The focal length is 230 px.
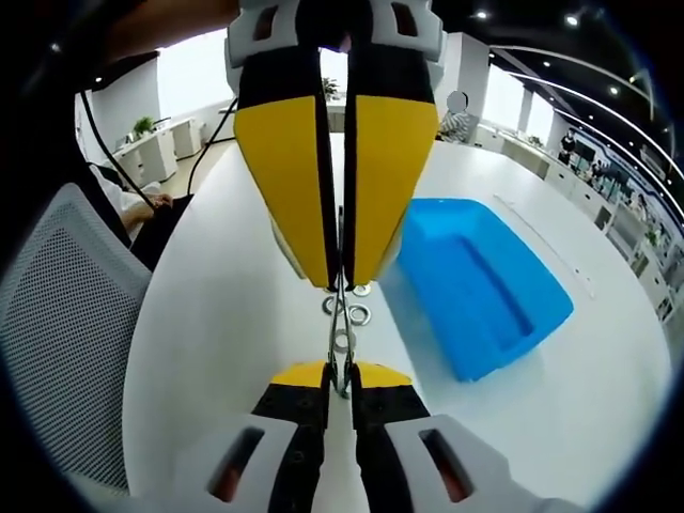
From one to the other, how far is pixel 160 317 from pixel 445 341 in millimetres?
241

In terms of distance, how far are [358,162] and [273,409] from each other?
7.8 cm

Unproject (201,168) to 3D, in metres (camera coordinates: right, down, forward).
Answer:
(-1.954, -1.282, 2.483)

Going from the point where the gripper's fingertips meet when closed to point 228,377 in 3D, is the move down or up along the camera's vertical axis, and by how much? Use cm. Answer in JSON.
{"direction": "down", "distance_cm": 1.9}

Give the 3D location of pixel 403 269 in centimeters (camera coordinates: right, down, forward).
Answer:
(5.7, 0.8, 20.8)

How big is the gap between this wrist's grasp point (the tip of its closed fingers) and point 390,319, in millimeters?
59

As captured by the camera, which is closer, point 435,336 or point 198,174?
point 435,336

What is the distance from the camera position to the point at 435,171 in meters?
0.436

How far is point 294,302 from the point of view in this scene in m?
0.179

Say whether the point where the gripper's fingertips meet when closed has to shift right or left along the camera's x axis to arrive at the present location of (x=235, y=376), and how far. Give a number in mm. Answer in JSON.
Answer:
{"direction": "left", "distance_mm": 78}

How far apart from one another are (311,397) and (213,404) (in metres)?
0.096

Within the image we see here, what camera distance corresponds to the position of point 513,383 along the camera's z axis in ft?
0.402

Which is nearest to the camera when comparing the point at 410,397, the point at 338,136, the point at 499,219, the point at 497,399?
the point at 410,397

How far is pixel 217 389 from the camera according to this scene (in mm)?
118

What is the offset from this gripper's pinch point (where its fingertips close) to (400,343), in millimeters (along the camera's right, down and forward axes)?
(38, -1, 30)

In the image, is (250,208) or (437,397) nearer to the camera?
(437,397)

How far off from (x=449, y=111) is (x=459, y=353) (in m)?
2.517

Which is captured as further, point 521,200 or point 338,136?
point 338,136

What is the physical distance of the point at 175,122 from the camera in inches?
109.83

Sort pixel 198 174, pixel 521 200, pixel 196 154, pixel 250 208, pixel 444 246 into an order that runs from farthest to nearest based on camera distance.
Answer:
pixel 196 154
pixel 198 174
pixel 521 200
pixel 250 208
pixel 444 246

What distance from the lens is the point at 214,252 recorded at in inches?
8.53

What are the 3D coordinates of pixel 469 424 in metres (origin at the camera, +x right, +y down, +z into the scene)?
(0.086, 0.111, 0.105)

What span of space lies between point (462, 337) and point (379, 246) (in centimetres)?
11.4

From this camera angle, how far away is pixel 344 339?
157 mm

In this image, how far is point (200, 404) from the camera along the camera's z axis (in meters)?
0.107

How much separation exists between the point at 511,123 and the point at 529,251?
567.1 cm

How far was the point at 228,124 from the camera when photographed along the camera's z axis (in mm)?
3274
